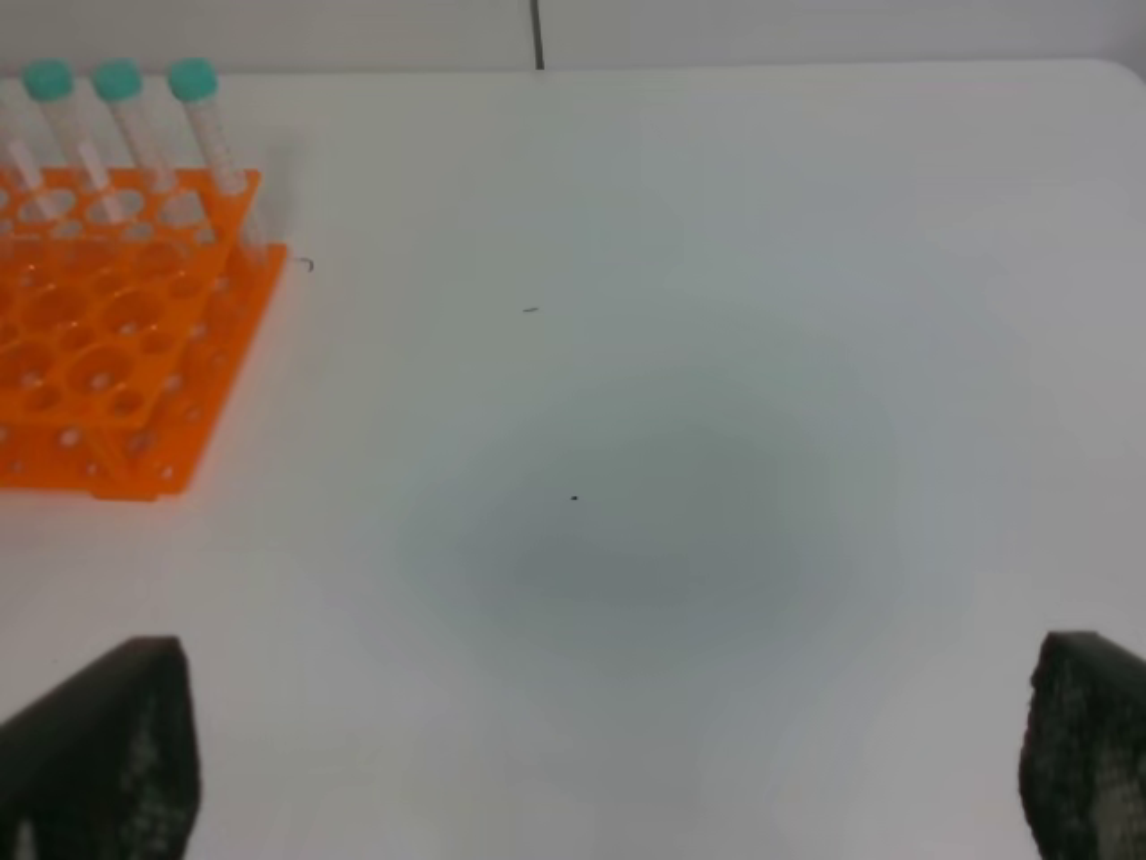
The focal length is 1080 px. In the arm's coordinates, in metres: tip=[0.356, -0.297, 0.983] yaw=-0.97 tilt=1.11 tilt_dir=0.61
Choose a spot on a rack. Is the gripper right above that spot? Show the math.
Rack: at (106, 357)
Where the gripper would land: below the picture
Gap right in the picture: about -0.213 m
Gap up in the picture: about 0.285 m
Picture right, in the arm's axes = (cos(yaw), sin(yaw)) = (cos(-0.97), sin(-0.97)) = (0.565, -0.825)
Picture up, in the arm's axes = (-sin(yaw), cos(yaw)) = (0.825, 0.565)
Move = gap right * picture right + gap up * picture up = -0.213 * (0.565, -0.825) + 0.285 * (0.825, 0.565) = (0.115, 0.337) m
New position = tip + move = (0.356, -0.297) + (0.115, 0.337) = (0.471, 0.040) m
Distance to move = sqrt(0.115^2 + 0.337^2) = 0.356 m
Lined up (within 0.02 m)? 0.356 >= 0.02, so no
